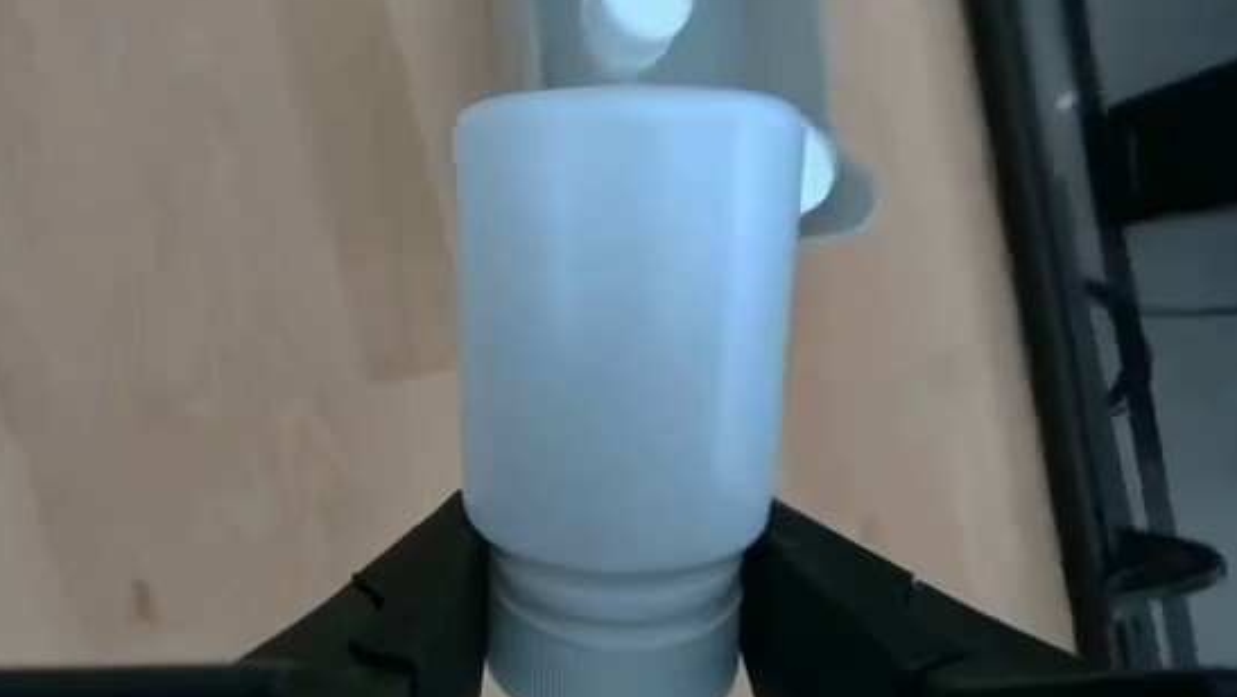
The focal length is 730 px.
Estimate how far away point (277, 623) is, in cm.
31.7
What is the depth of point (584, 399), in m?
0.074
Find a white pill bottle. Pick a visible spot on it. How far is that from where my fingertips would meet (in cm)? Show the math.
Where the fingertips would meet: pixel (603, 516), depth ≈ 10.9 cm
White pill bottle: pixel (625, 322), depth ≈ 7.1 cm
Forward = object depth - fingertip depth = 7.1 - 10.9 = -3.8 cm
Right of the fingertips ≈ -0.1 cm
Down from the fingertips ≈ -2.5 cm
Total distance = sqrt(forward^2 + right^2 + down^2) = sqrt((-3.8)^2 + (-0.1)^2 + (-2.5)^2) = 4.5 cm
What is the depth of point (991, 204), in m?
0.394
